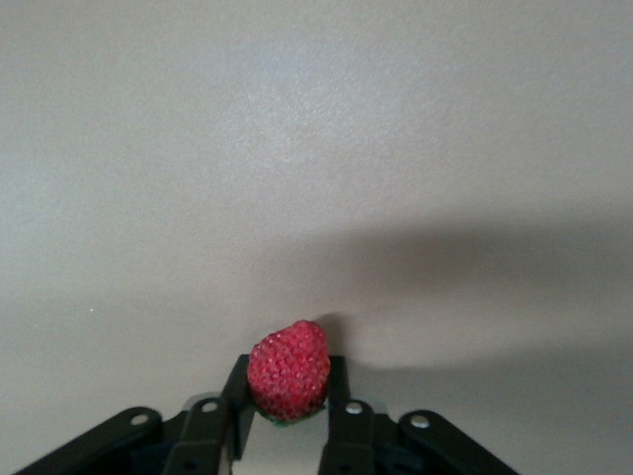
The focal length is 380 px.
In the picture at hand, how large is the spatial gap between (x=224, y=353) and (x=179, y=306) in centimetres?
2.8

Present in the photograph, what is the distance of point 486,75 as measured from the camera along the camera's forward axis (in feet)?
0.428

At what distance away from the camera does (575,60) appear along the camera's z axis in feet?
0.409

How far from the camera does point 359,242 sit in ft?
0.482

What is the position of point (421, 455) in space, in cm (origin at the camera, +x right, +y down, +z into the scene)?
(2.7, 5.7, 10.0)

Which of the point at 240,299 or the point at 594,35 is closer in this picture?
the point at 594,35

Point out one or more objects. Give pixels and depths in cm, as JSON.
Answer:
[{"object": "red strawberry", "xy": [289, 381], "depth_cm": 13.0}]

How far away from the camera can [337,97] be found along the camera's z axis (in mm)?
141

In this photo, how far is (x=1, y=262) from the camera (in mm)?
182

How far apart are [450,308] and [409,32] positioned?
10.1 cm

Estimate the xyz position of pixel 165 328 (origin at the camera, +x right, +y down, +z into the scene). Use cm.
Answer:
(-6.8, 3.9, 16.9)

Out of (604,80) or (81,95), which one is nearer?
(604,80)

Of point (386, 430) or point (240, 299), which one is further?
point (240, 299)

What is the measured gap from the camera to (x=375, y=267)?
147 millimetres

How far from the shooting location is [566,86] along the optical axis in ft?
0.414

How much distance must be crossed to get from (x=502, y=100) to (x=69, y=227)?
0.608 ft

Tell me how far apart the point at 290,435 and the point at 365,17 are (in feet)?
0.556

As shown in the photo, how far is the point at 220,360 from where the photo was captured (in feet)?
0.545
